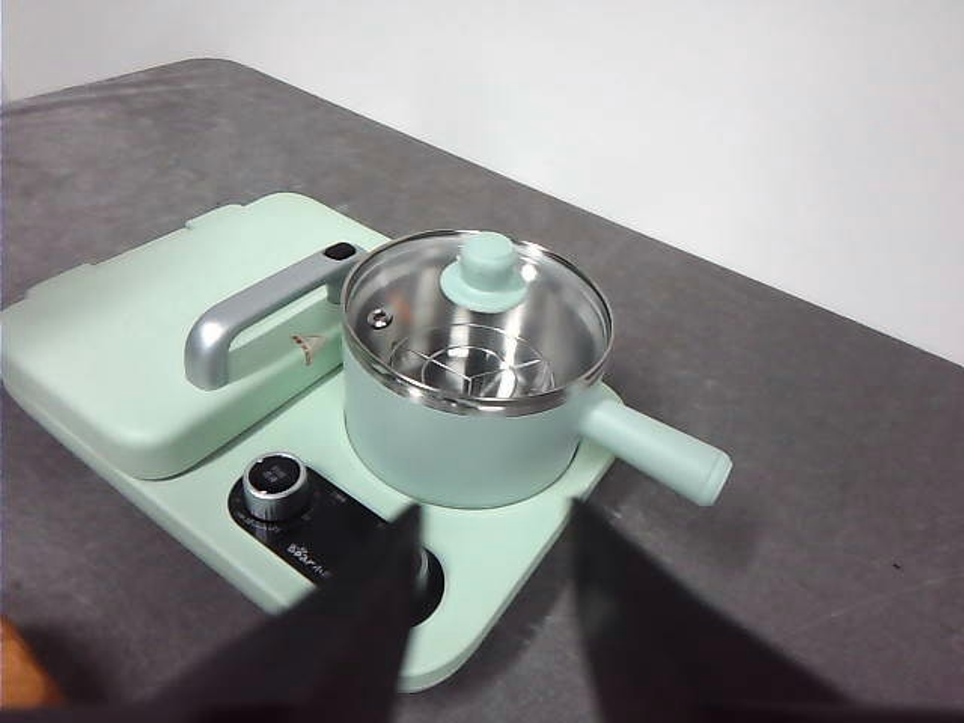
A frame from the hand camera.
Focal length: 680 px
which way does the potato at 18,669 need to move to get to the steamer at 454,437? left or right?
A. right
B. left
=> A
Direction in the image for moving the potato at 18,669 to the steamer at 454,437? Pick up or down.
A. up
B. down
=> A
